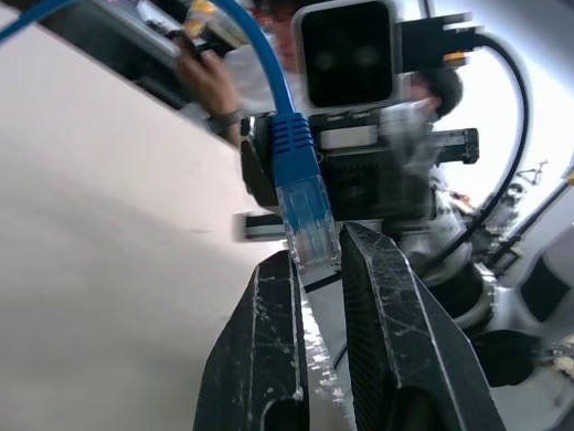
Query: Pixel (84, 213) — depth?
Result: 11.0 inches
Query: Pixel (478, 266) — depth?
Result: 12.2 inches
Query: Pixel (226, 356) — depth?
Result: 2.5 inches
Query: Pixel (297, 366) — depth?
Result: 2.4 inches
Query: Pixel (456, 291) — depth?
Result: 11.8 inches
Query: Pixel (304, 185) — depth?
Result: 4.1 inches
